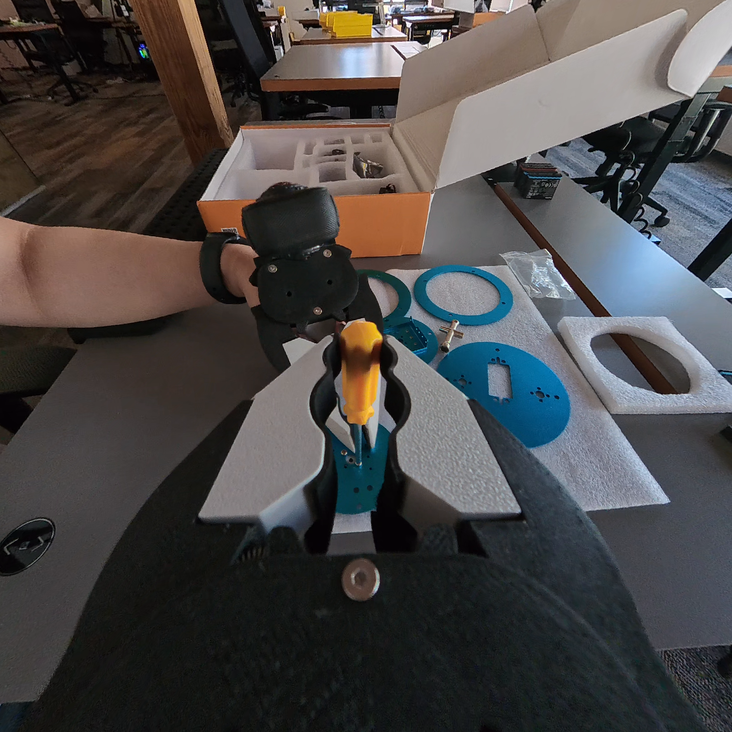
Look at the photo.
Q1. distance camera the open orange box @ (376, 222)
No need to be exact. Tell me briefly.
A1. 401 mm, roughly.

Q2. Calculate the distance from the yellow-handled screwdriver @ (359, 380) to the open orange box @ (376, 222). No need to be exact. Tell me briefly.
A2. About 327 mm apart.

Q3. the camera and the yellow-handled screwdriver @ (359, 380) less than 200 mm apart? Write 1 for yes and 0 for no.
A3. 1

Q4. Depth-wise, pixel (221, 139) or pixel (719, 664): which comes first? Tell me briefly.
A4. Closer: pixel (719, 664)

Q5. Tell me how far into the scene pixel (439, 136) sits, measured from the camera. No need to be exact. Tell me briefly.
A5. Around 484 mm.

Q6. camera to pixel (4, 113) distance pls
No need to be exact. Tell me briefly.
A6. I'd estimate 4158 mm.

